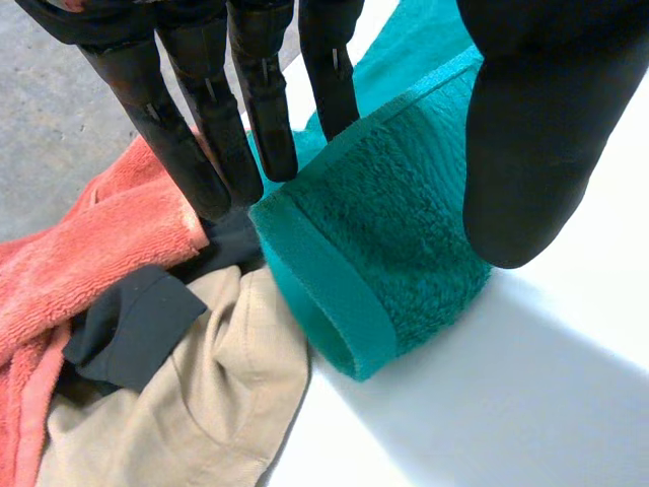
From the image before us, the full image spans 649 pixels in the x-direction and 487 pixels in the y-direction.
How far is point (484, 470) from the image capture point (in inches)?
5.04

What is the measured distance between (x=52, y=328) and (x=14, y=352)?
0.90 inches

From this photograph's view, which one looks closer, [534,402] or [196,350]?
[534,402]

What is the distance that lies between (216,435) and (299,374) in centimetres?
4.8

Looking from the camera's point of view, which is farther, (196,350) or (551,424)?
(196,350)

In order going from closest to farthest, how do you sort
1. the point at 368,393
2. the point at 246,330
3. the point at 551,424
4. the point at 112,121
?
the point at 551,424, the point at 368,393, the point at 246,330, the point at 112,121

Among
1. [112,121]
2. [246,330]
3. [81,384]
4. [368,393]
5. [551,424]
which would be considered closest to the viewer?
[551,424]

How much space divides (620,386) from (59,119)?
2.288ft

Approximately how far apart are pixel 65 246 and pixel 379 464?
9.39 inches

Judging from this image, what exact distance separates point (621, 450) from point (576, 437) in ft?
0.036

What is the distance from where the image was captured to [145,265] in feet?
0.789

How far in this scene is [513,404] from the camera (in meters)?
0.136

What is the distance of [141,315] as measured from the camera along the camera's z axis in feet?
0.726

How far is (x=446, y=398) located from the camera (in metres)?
0.148

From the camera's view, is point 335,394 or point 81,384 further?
point 81,384

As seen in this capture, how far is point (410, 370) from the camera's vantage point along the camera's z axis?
0.532 ft

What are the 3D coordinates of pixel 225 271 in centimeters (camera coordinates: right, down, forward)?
(-6.6, 1.6, 26.4)

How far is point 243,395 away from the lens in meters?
0.196

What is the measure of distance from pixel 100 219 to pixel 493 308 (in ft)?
0.829

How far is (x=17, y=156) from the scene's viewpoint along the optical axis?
56.6 cm

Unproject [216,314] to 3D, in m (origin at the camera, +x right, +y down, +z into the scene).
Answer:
(-0.062, 0.038, 0.225)

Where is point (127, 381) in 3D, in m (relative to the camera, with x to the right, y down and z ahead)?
(-0.109, 0.075, 0.218)

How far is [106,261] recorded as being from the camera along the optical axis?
242 mm
